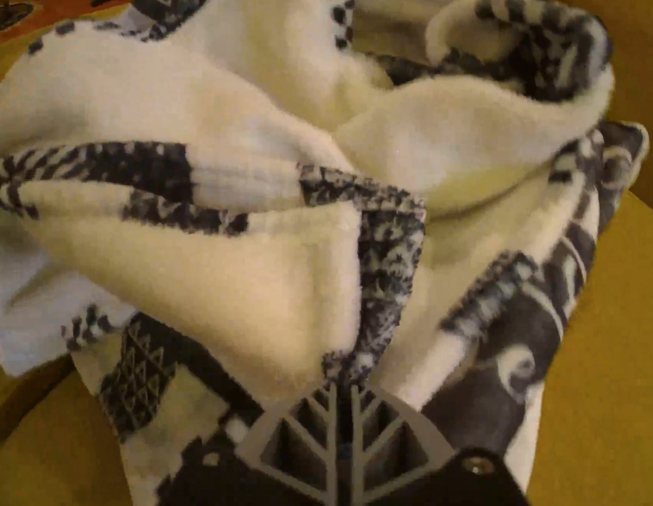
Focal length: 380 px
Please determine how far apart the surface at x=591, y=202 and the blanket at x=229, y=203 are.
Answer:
~19.7 cm
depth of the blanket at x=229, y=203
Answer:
~14.7 cm
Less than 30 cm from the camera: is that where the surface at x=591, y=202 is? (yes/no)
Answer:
yes
